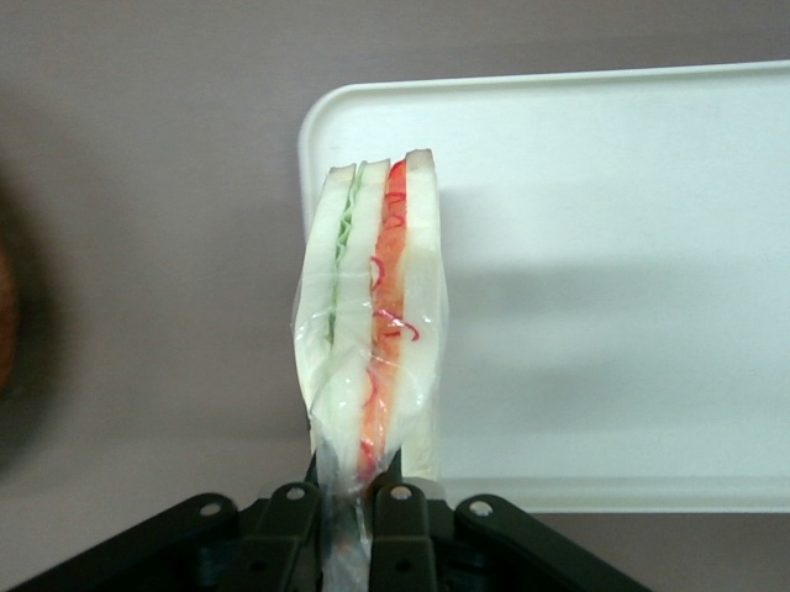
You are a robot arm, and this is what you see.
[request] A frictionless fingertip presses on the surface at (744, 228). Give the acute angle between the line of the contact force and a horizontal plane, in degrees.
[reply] 90
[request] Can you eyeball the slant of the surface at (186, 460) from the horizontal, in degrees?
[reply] 0
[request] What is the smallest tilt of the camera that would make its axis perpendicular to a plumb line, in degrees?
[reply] 78
